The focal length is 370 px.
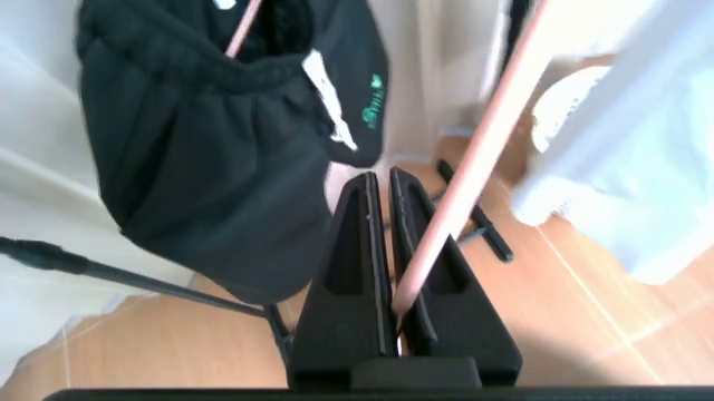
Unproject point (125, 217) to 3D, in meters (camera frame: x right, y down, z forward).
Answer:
(-0.185, 0.014, 0.293)

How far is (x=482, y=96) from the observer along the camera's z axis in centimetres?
117.1

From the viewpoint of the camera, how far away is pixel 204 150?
307 millimetres

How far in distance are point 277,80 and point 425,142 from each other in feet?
3.095

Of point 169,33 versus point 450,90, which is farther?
point 450,90

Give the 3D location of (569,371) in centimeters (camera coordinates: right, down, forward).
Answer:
(58.8, 46.9, 99.6)

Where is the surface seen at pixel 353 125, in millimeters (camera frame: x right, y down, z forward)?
(-3, -125, 605)

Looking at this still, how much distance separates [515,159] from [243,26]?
1.178 metres

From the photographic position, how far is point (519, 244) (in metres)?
1.182

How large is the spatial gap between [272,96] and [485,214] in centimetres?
106.7

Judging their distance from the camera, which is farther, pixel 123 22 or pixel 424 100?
pixel 424 100

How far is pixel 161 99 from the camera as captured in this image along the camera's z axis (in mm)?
277

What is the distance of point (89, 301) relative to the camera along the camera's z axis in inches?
46.89

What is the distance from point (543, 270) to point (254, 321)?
0.961 m

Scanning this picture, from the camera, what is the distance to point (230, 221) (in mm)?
363

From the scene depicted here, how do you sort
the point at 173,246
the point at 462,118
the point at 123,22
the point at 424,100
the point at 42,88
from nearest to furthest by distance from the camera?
1. the point at 123,22
2. the point at 173,246
3. the point at 42,88
4. the point at 424,100
5. the point at 462,118

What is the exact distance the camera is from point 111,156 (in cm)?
27.0

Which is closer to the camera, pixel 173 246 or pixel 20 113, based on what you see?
pixel 173 246

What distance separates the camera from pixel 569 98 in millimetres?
1082

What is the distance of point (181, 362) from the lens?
4.088ft

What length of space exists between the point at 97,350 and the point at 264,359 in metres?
0.664

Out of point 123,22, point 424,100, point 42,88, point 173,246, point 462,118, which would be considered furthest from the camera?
point 462,118

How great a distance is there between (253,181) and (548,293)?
3.428ft
